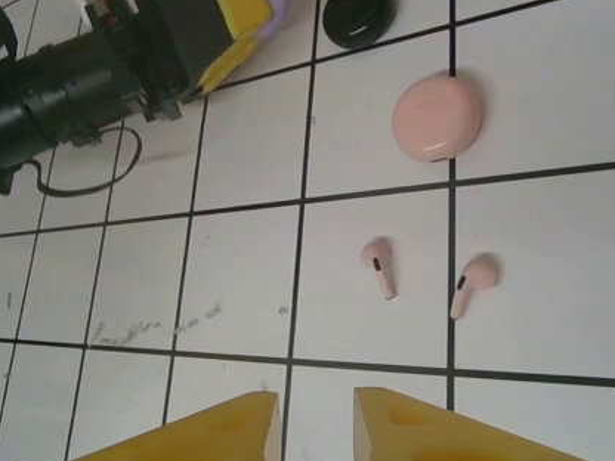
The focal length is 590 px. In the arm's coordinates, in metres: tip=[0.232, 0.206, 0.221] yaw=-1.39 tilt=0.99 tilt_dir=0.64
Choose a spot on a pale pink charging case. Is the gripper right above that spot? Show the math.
Pale pink charging case: pixel (438, 115)
Going straight down, the gripper lands at: (587, 426)
Gap right in the picture ≈ -0.041 m
Gap up in the picture ≈ 0.158 m
Picture right, in the arm's axes = (cos(yaw), sin(yaw)) = (cos(-1.39), sin(-1.39)) = (0.180, -0.984)
Picture up, in the arm's axes = (-sin(yaw), cos(yaw)) = (0.984, 0.180)
Move = gap right · picture right + gap up · picture up = -0.041 · (0.180, -0.984) + 0.158 · (0.984, 0.180) = (0.148, 0.069) m
Goal = tip + move = (0.232, 0.206) + (0.148, 0.069) = (0.380, 0.275) m
Length of the move = √(0.148² + 0.069²) = 0.163 m
Lined up (within 0.02 m)? 0.163 ≥ 0.02, so no
